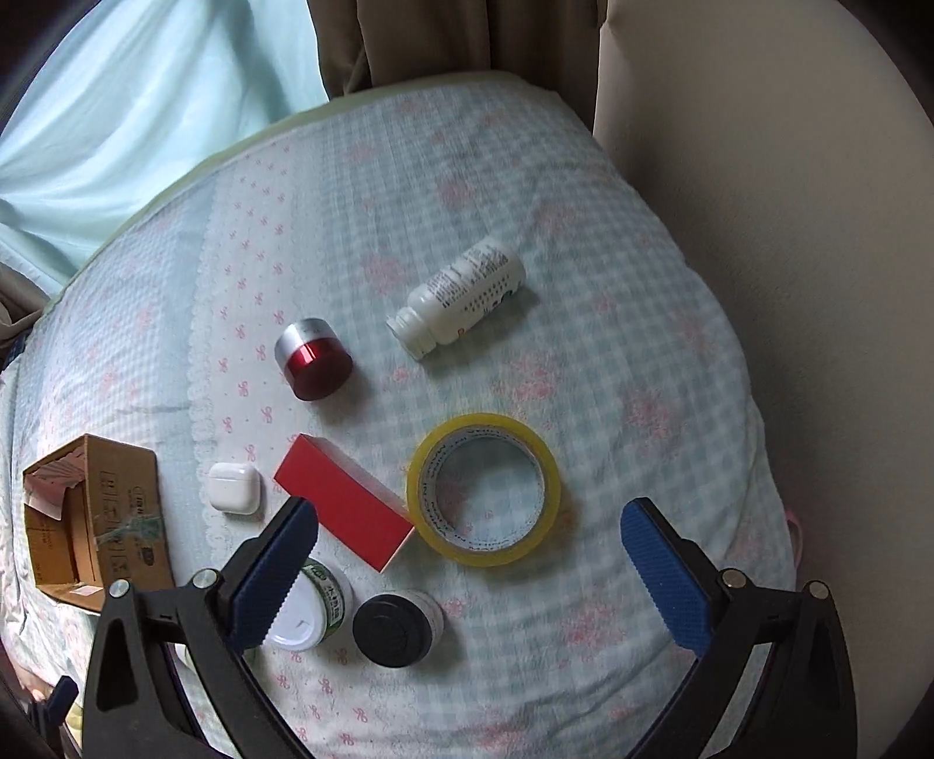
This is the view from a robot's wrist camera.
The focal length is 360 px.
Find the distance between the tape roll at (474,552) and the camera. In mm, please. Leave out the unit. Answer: 218
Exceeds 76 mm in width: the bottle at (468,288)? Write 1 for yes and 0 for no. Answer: 0
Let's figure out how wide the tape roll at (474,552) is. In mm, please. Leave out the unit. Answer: 101
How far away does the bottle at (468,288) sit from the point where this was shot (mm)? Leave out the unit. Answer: 259
